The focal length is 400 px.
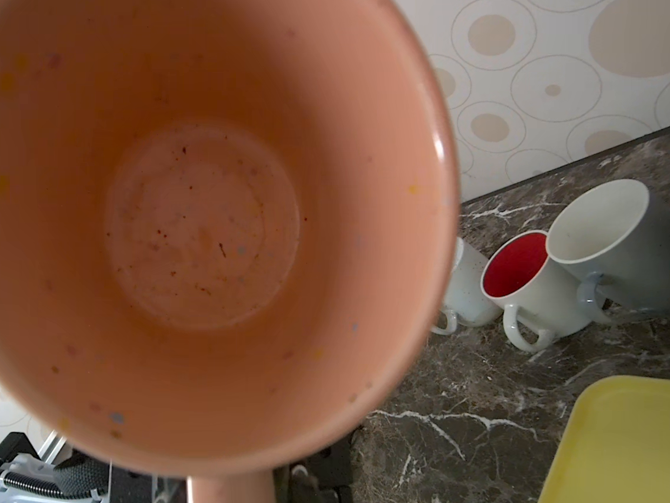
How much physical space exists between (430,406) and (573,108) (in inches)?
16.96

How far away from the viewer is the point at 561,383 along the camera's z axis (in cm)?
45.8

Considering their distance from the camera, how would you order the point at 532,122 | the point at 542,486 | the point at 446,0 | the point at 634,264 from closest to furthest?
1. the point at 634,264
2. the point at 542,486
3. the point at 446,0
4. the point at 532,122

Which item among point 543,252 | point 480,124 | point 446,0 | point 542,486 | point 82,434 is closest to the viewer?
point 82,434

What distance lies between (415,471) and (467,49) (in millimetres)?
549

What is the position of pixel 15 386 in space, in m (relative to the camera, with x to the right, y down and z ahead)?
(-0.048, 0.019, 0.050)

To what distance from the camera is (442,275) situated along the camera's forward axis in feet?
0.209

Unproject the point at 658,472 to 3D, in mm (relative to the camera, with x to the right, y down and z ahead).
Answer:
(230, 154, 346)

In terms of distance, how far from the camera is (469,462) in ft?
1.578

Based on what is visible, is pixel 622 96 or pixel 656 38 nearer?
pixel 656 38

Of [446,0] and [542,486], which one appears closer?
[542,486]

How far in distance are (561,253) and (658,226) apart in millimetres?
68

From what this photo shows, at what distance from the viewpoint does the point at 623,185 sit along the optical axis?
0.406 metres

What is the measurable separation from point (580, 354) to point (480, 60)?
39.9cm

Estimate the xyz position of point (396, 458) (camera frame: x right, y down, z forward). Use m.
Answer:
(0.079, 0.271, 0.572)

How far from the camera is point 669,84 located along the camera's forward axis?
562 mm

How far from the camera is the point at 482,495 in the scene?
0.442m

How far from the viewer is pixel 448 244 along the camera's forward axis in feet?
0.208

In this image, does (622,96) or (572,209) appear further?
(622,96)

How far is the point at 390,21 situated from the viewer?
0.061 m

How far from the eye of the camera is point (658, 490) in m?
0.338

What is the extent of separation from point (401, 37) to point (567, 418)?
0.457m

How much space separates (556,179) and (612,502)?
1.443 feet
